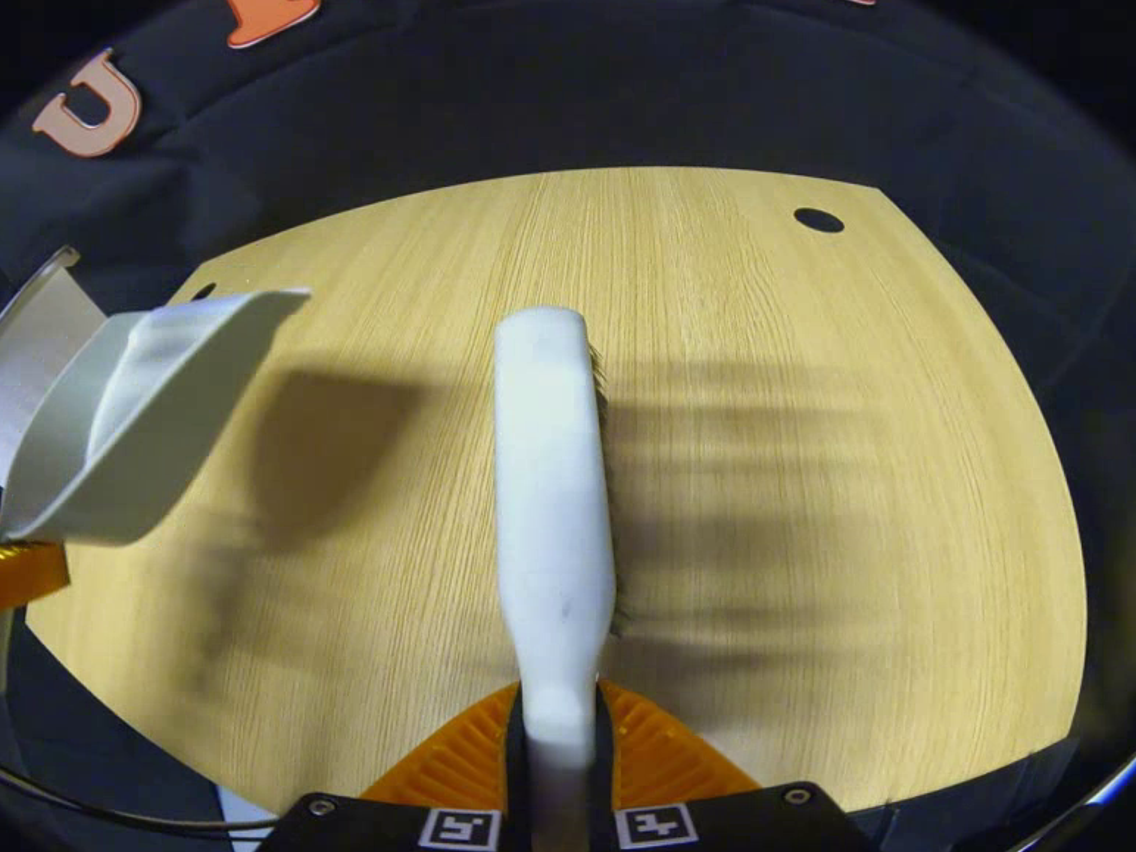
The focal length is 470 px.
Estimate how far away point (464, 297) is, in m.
0.314
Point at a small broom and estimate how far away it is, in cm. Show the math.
Location: (554, 498)
Edge pixels: (510, 638), (609, 633)
Span in pixels = √((609 - 510)² + (638 - 633)²) = 99 px
True span ≈ 2.4 cm
Distance = focal length · true span / span in pixels = 470 · 2.4 / 99 = 11.4 cm
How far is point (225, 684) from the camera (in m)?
0.215
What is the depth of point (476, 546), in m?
0.227
